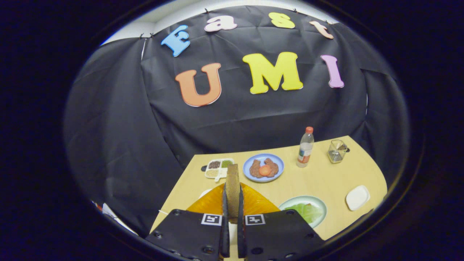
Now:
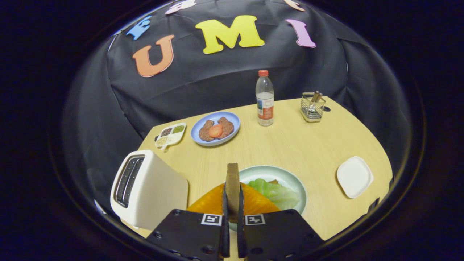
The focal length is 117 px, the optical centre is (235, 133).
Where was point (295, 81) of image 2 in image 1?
[323, 121]
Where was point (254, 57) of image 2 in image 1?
[293, 101]
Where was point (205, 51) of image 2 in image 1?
[252, 91]
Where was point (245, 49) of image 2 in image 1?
[287, 91]
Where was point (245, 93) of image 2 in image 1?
[284, 135]
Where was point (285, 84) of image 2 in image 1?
[316, 126]
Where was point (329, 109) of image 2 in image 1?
[349, 150]
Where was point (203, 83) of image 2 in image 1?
[248, 122]
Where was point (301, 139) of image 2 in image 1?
[326, 177]
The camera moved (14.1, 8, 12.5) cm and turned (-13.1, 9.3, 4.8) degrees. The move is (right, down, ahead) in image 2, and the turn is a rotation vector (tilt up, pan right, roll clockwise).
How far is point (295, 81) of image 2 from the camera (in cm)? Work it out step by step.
Same point in image 1: (323, 121)
Lens distortion: too large to triangulate
Estimated depth ~ 62.1 cm
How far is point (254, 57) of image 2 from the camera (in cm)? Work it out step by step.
Same point in image 1: (293, 101)
Lens distortion: too large to triangulate
Estimated depth ~ 52.9 cm
